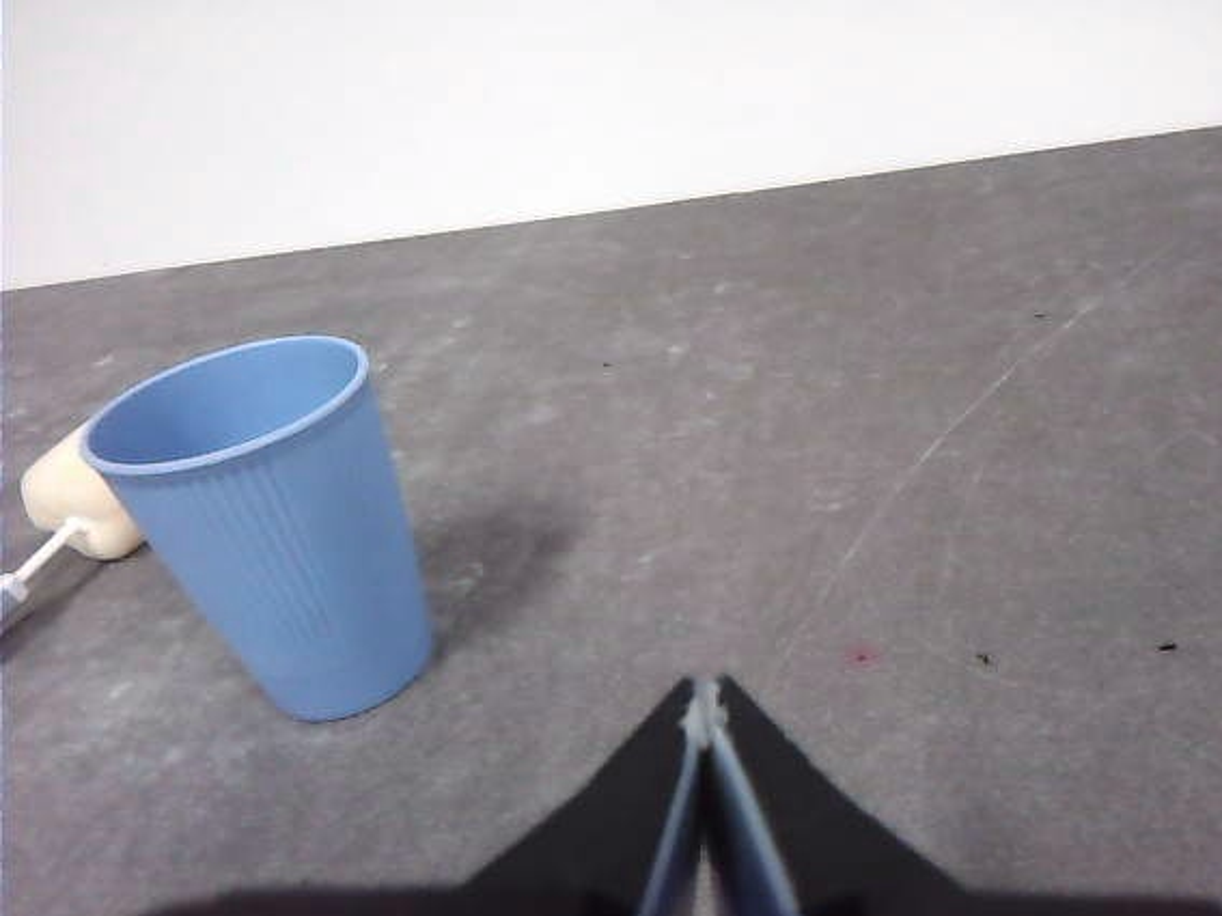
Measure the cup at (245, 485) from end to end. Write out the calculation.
Physical size ≈ 11.9 cm
Edge pixels: (212, 354), (304, 719)
Size in pixels = √((304 − 212)² + (719 − 354)²) = 376 px
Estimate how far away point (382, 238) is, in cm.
77.6
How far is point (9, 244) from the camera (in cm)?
79.3
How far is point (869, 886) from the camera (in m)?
0.080
